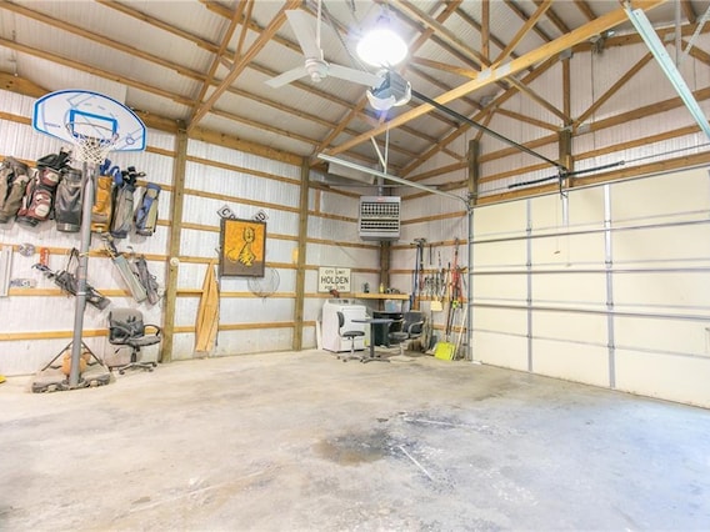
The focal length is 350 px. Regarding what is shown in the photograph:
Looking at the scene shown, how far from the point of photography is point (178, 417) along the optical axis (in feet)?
11.5

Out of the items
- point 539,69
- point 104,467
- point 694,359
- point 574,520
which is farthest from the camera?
point 539,69

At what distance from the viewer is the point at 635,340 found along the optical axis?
481 centimetres

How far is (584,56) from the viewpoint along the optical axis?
5.66m

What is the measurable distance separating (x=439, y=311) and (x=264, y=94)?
5.42 m

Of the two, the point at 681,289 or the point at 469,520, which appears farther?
the point at 681,289

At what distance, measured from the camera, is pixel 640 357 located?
4.74m

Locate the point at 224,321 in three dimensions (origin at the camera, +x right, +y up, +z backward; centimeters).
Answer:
(-242, -104, -673)

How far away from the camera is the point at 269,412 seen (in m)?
3.68

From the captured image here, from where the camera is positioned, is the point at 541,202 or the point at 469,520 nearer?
the point at 469,520

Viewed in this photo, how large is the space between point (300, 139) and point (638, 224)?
6060 millimetres

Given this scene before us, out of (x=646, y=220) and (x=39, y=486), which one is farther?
(x=646, y=220)

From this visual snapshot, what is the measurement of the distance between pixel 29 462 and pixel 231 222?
4.83 m

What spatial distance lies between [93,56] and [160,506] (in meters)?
5.79

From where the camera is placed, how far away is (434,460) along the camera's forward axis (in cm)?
268

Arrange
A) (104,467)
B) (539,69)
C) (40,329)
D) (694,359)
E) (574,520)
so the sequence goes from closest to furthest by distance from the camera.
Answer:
(574,520) < (104,467) < (694,359) < (40,329) < (539,69)

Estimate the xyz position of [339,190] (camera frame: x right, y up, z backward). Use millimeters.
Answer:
(-357, 1798, -8453)

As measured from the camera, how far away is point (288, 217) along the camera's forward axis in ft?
25.1

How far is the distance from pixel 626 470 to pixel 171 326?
20.7ft

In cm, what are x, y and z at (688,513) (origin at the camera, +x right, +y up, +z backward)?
(199, -148, -204)

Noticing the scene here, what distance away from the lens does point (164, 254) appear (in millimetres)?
6243

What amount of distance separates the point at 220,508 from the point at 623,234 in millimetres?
5826

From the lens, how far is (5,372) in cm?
497
